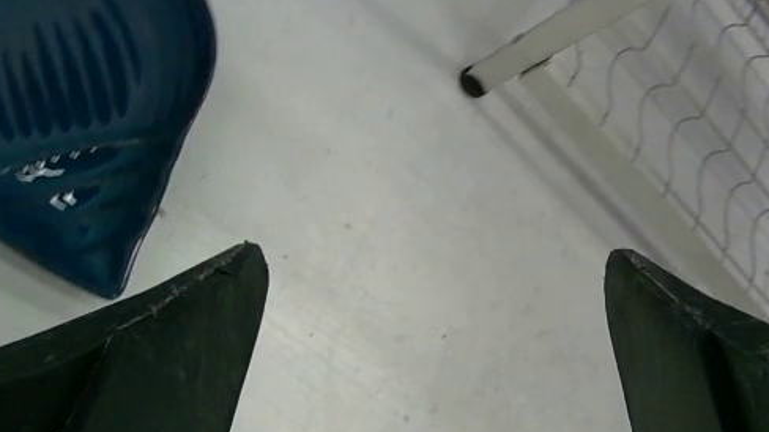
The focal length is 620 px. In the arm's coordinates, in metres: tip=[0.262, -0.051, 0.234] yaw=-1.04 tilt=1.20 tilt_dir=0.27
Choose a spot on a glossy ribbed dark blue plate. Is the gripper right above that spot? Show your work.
Glossy ribbed dark blue plate: at (90, 29)
Where the gripper would land: (218, 302)
Offset right in the image ≈ -0.078 m
Offset up in the image ≈ 0.130 m
Image right, in the arm's axes = (cos(yaw), sin(yaw)) = (cos(-1.04), sin(-1.04)) = (0.506, -0.862)
Image up, in the arm's axes = (-sin(yaw), cos(yaw)) = (0.862, 0.506)
Move = offset right * image right + offset up * image up = -0.078 * (0.506, -0.862) + 0.130 * (0.862, 0.506) = (0.073, 0.133) m
Goal = tip + move = (0.262, -0.051) + (0.073, 0.133) = (0.335, 0.082) m
Length of the move = sqrt(0.073^2 + 0.133^2) = 0.152 m
Lined up (within 0.02 m)? 0.152 >= 0.02, so no
